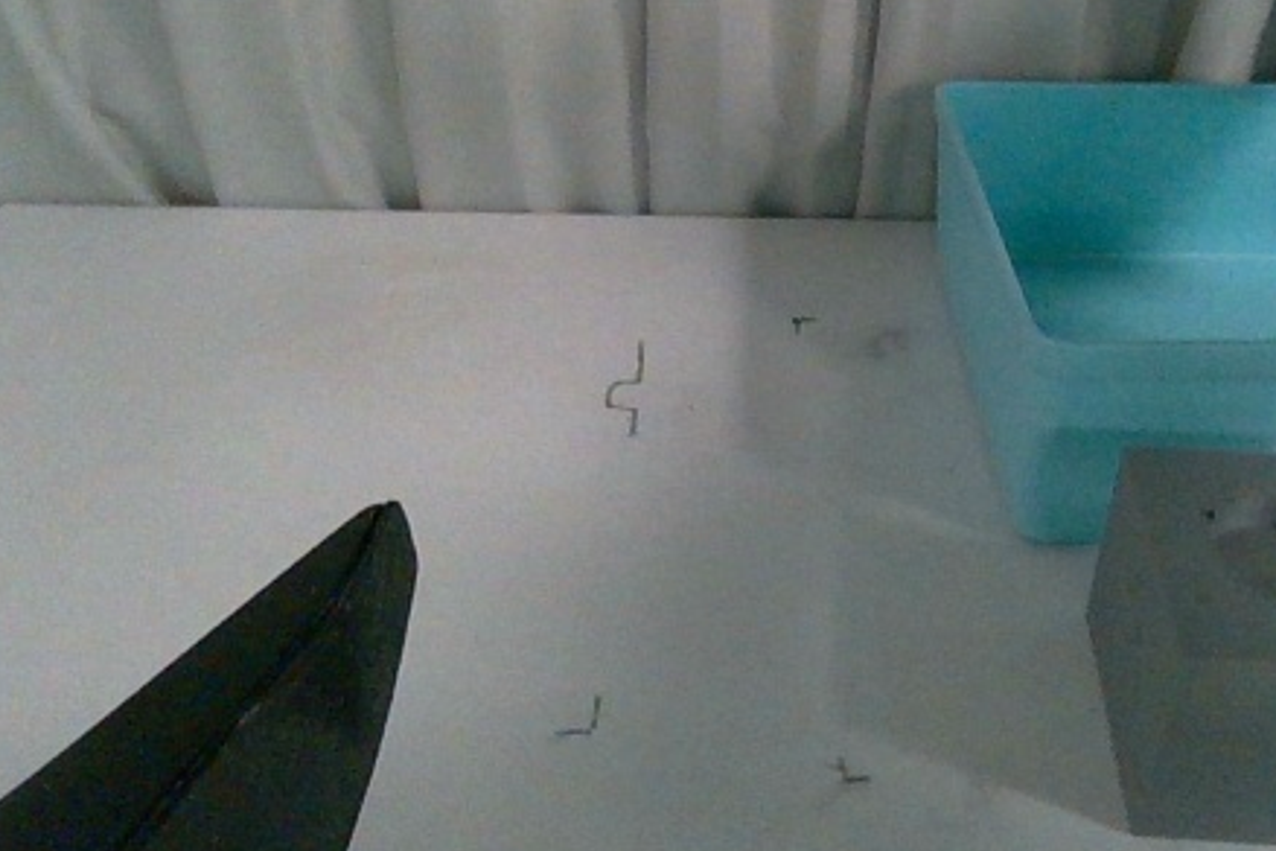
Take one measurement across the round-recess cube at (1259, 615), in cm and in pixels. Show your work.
Real size ≈ 11.7 cm
Opposite edges: (1259, 456), (1259, 843)
Size in the image = 843 - 456 = 387 px
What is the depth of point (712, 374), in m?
0.551
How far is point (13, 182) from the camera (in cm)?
66.8
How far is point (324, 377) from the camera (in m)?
0.546
